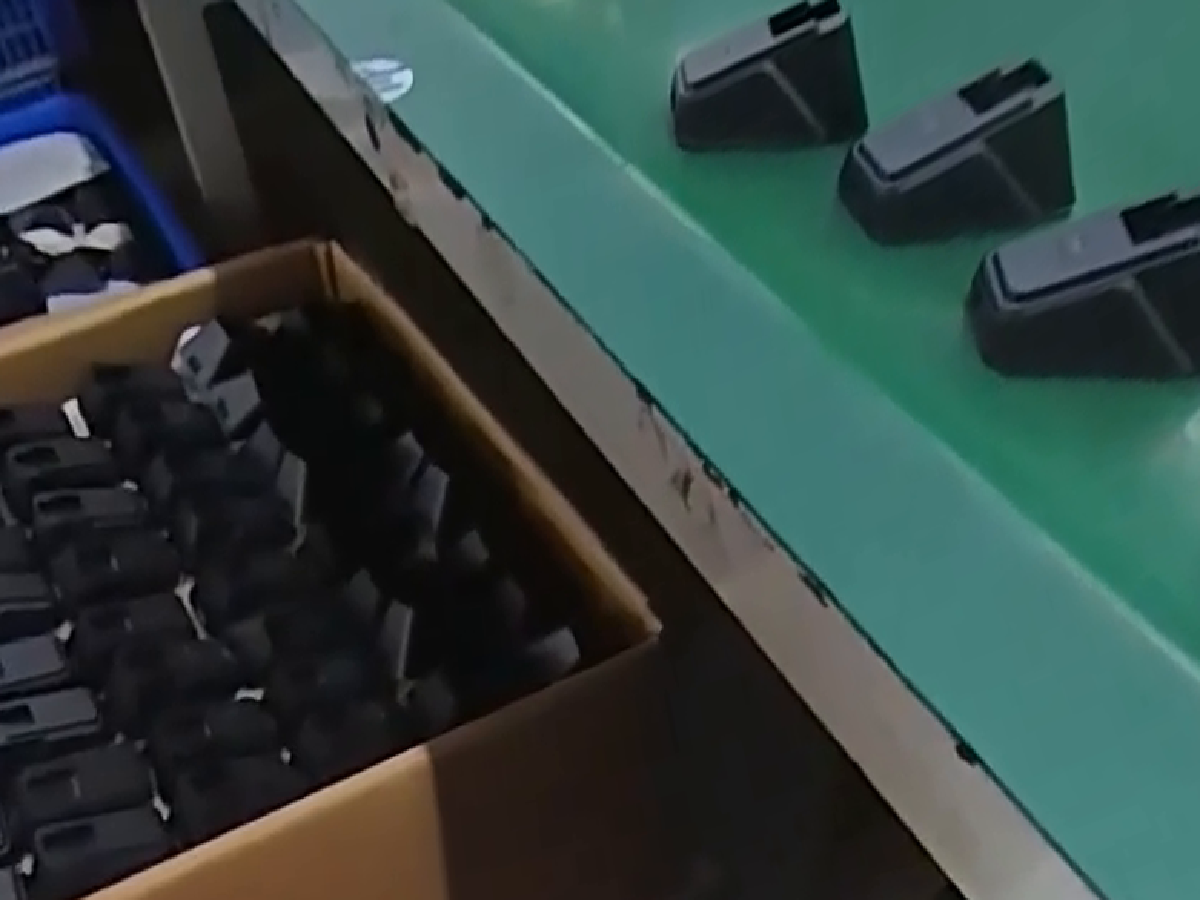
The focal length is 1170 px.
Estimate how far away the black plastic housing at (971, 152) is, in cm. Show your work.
Endpoints: (838, 195), (1068, 130)
True size ≈ 7.6 cm
Apparent size = √((1068 - 838)² + (195 - 130)²) = 239 px
Depth = focal length · true size / apparent size = 1170 · 7.6 / 239 = 37.2 cm
